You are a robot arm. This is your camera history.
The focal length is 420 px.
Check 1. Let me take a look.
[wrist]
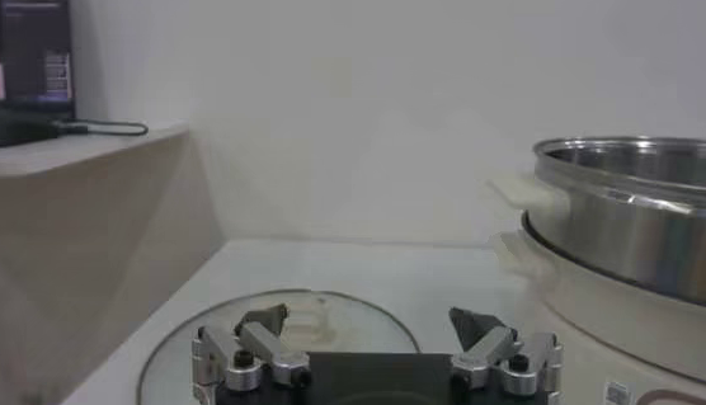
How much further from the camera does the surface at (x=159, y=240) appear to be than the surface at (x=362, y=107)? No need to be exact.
11 centimeters
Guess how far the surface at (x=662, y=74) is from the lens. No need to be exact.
62 centimeters
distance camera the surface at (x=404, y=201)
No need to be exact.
71 centimeters
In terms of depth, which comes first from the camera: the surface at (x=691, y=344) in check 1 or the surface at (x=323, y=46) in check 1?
The surface at (x=691, y=344) in check 1
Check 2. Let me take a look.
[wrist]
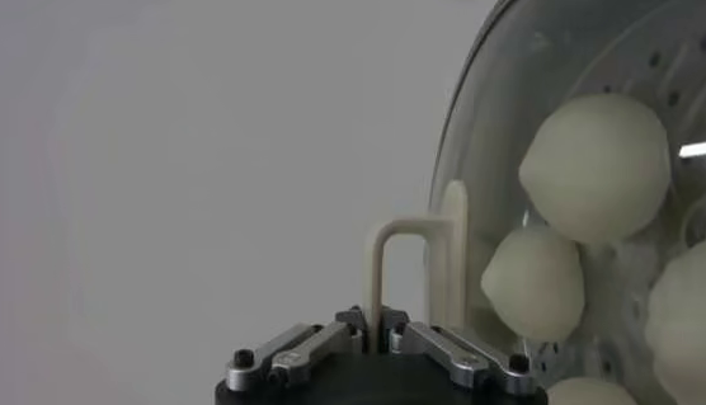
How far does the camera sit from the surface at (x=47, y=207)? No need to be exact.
48 centimeters
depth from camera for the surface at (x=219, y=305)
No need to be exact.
51 centimeters
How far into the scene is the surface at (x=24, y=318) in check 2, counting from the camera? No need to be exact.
48 centimeters
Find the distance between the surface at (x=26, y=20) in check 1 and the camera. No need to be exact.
65 centimeters
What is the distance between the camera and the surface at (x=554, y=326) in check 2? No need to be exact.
25 centimeters
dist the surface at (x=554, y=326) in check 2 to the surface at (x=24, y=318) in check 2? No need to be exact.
56 centimeters
